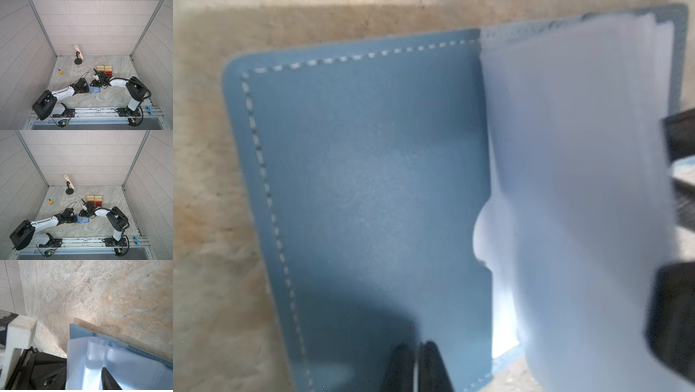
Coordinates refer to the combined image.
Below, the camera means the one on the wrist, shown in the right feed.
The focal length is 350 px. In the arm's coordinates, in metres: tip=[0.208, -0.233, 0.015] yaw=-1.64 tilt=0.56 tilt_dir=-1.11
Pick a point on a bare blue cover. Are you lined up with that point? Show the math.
Bare blue cover: pixel (363, 178)
Spot straight below the gripper: (392, 339)
Offset right in the picture ≈ -0.010 m
Offset up in the picture ≈ 0.047 m
Picture right, in the arm's axes = (cos(yaw), sin(yaw)) = (cos(-1.64), sin(-1.64)) = (-0.069, -0.998)
Picture up, in the arm's axes = (-sin(yaw), cos(yaw)) = (0.998, -0.069)
Move = offset right × picture right + offset up × picture up = -0.010 × (-0.069, -0.998) + 0.047 × (0.998, -0.069) = (0.048, 0.007) m
Goal = tip + move = (0.208, -0.233) + (0.048, 0.007) = (0.256, -0.226) m
Distance to move = √(0.048² + 0.007²) = 0.049 m
Lined up (within 0.02 m)? 0.049 ≥ 0.02, so no
